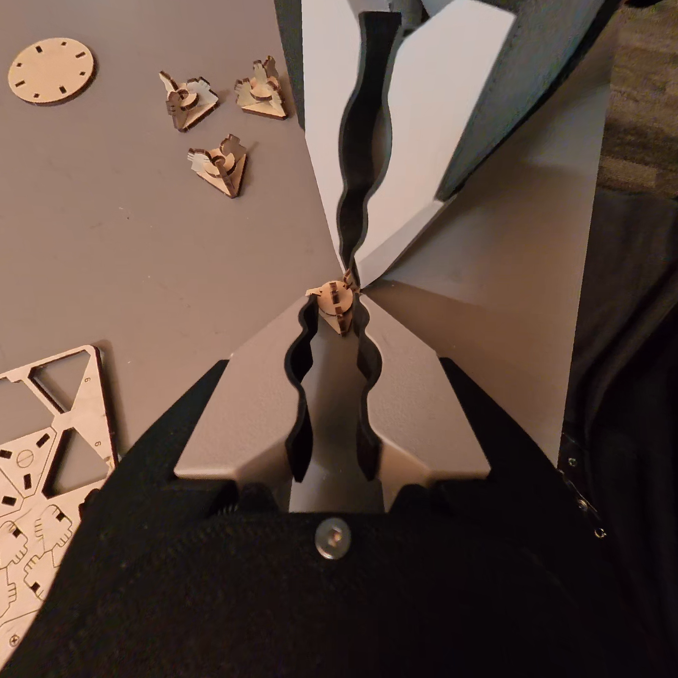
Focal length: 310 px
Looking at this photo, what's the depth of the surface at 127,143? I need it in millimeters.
180
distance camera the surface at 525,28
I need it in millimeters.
60
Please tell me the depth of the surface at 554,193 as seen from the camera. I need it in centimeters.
16.7
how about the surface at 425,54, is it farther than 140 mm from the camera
no
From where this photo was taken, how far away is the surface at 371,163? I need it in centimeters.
11.6
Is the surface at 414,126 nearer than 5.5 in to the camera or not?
yes
